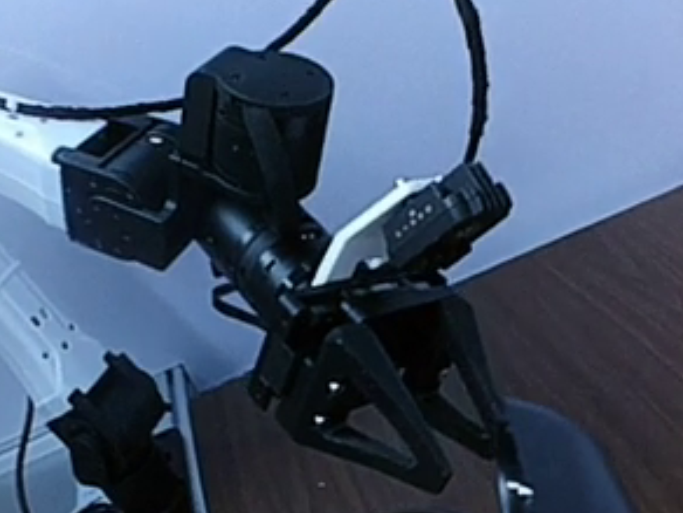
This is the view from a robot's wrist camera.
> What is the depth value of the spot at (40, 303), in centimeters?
58.2
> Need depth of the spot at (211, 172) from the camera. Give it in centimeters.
40.7
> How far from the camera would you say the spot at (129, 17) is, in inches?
27.8
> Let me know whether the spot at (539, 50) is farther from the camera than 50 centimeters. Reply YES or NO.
YES.
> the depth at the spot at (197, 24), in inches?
28.6
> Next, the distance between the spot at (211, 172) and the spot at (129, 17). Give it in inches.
14.7
